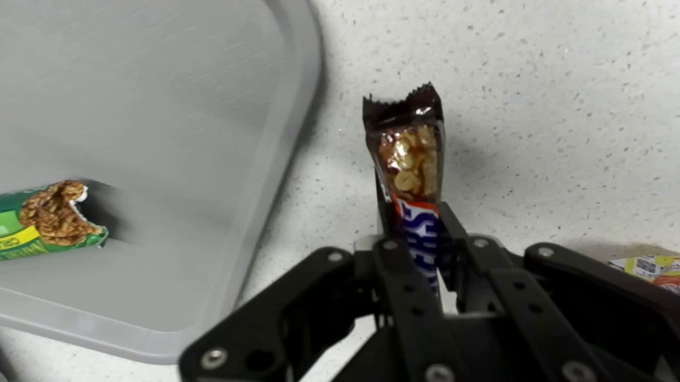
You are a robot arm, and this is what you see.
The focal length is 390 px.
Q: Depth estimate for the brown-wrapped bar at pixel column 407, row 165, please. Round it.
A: 15 cm
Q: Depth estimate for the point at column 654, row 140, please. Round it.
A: 23 cm
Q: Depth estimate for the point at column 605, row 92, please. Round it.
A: 21 cm
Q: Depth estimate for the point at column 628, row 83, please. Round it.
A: 21 cm
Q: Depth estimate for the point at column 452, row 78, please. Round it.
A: 21 cm
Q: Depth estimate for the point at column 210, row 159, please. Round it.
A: 24 cm
